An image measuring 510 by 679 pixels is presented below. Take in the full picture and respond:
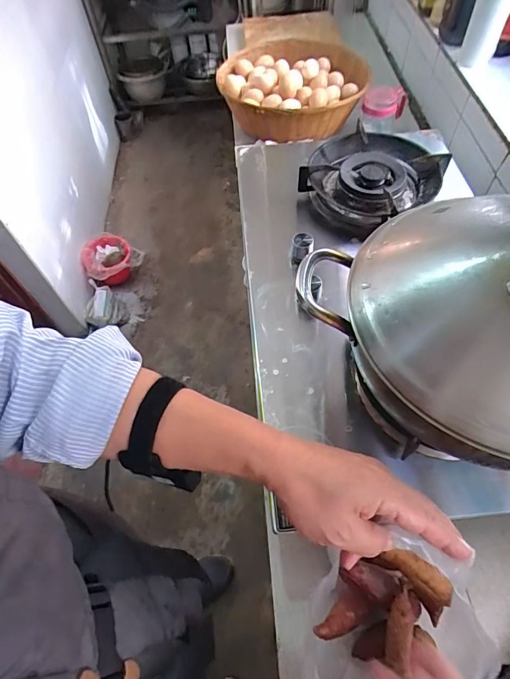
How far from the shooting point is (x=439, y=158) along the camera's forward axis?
2.286 ft

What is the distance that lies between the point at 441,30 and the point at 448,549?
3.366 feet

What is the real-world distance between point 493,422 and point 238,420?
0.208 metres

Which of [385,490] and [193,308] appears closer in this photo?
[385,490]

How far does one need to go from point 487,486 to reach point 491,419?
0.208 m

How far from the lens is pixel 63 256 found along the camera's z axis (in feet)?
4.960

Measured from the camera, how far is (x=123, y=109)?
6.945 feet

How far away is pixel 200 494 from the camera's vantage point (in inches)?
51.35

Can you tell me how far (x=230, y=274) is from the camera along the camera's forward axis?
169.7cm

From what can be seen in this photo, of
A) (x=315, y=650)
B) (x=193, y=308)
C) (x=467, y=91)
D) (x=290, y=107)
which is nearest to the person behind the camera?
(x=315, y=650)

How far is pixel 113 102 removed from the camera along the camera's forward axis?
2.056 metres

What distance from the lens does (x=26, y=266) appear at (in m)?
1.253

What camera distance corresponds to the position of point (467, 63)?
0.830 meters

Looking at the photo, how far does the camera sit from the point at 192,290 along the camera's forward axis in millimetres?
1766

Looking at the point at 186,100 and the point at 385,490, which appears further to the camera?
the point at 186,100

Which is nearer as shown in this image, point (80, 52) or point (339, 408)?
point (339, 408)

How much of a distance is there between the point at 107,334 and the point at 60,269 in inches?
51.79

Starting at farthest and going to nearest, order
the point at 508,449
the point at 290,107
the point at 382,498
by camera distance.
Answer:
the point at 290,107, the point at 508,449, the point at 382,498

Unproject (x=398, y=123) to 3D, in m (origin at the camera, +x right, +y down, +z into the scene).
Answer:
(0.340, -0.512, 0.946)

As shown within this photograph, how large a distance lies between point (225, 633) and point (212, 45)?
226.2 cm

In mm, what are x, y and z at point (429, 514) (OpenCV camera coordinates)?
(130, 130, 298)

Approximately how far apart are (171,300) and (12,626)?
5.373ft

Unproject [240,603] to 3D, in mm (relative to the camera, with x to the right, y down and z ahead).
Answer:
(-43, 759, 1153)
